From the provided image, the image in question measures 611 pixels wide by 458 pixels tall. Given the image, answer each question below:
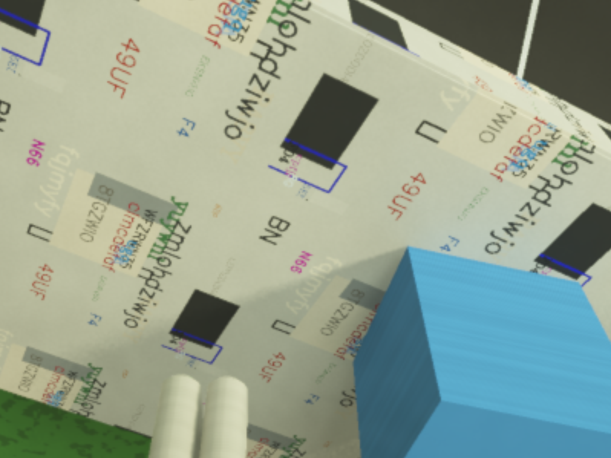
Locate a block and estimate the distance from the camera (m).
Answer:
[492, 403], 0.130 m

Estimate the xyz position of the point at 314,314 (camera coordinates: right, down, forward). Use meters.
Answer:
(0.002, 0.024, 0.179)

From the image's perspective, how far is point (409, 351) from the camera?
0.148 metres

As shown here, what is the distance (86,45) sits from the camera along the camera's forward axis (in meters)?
0.128

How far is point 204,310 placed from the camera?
0.585 ft

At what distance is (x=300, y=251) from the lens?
165mm

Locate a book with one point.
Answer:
[261,178]

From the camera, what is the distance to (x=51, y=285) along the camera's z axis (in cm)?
17.3

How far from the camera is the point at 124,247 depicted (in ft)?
0.537

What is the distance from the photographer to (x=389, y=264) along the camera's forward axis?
0.549 ft

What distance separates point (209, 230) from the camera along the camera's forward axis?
16.0cm
